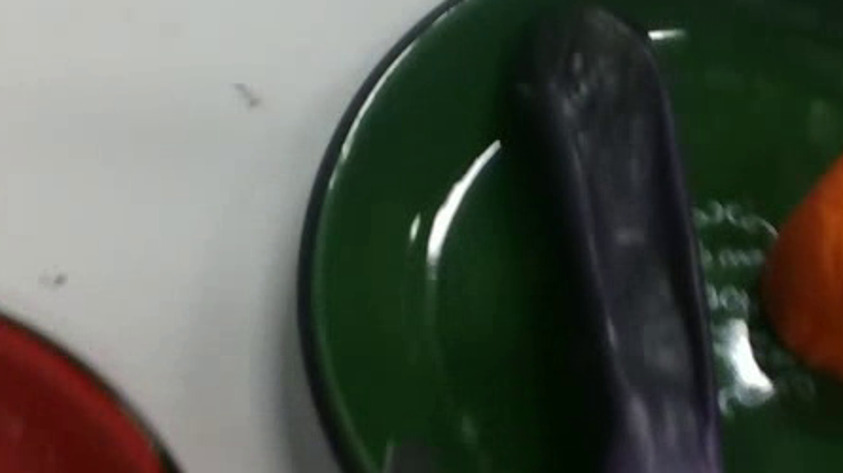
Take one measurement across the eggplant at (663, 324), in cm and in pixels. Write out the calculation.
Real size ≈ 3.0 cm
Opposite edges: (589, 337), (707, 317)
Size in the image = √((707 - 589)² + (337 - 317)²) = 120 px
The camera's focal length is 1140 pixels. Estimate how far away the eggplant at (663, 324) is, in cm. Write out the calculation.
Distance from the camera = focal length · real size / size in the image = 1140 · 3.0 / 120 = 28.5 cm
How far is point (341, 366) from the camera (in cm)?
29.1
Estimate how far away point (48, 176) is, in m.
0.341
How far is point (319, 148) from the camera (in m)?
0.344
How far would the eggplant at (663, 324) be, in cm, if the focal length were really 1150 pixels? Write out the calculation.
Distance from the camera = focal length · real size / size in the image = 1150 · 3.0 / 120 = 28.8 cm
